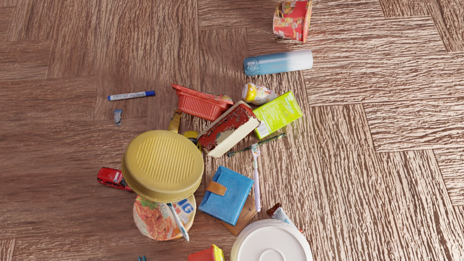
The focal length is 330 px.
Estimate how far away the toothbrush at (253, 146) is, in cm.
97.1
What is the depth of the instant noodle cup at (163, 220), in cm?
84.2
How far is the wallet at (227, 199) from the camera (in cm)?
86.9
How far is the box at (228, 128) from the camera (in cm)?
91.7
